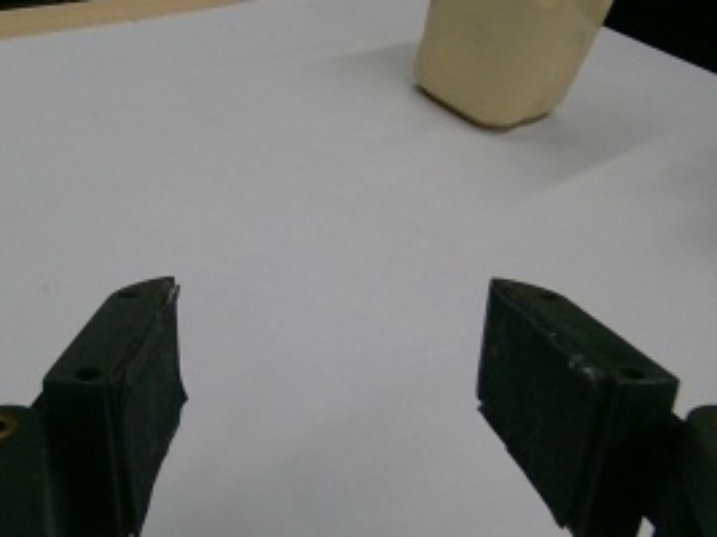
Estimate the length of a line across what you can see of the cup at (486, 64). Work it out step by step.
Physical size ≈ 10.0 cm
Endpoints: (414, 64), (581, 64)
Apparent size = 581 − 414 = 167 px
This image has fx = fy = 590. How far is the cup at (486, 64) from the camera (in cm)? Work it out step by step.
Depth = focal length × physical size ÷ apparent size = 590 × 10.0 ÷ 167 = 35.3 cm
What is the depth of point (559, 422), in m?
0.084
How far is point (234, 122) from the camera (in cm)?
32.8
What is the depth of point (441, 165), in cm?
32.6
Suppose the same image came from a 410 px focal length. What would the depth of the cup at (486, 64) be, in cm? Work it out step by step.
Depth = focal length × physical size ÷ apparent size = 410 × 10.0 ÷ 167 = 24.6 cm
